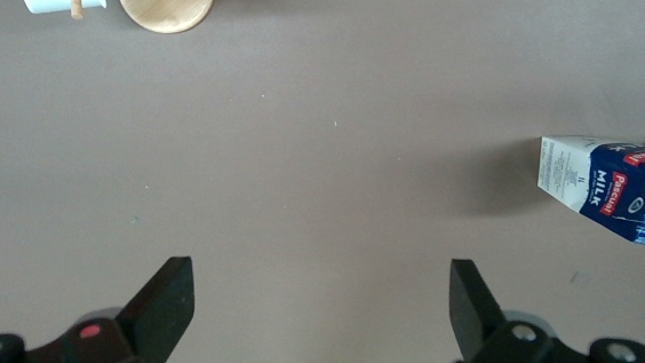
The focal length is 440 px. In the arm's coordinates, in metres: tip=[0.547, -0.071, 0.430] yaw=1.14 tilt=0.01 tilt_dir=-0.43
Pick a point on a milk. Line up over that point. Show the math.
Milk: pixel (621, 191)
Spot straight below the gripper: (341, 134)
Error right in the picture ≈ 0.281 m
Error up in the picture ≈ -0.042 m
Picture right, in the arm's axes = (cos(yaw), sin(yaw)) = (cos(1.14), sin(1.14)) = (0.418, 0.909)
Picture up, in the arm's axes = (-sin(yaw), cos(yaw)) = (-0.909, 0.418)
Move = error right * picture right + error up * picture up = 0.281 * (0.418, 0.909) + (-0.042) * (-0.909, 0.418) = (0.156, 0.238) m
Goal = tip + move = (0.547, -0.071) + (0.156, 0.238) = (0.703, 0.167) m
Length of the move = sqrt(0.156^2 + 0.238^2) = 0.285 m
Already lined up (within 0.02 m)? 0.285 >= 0.02, so no
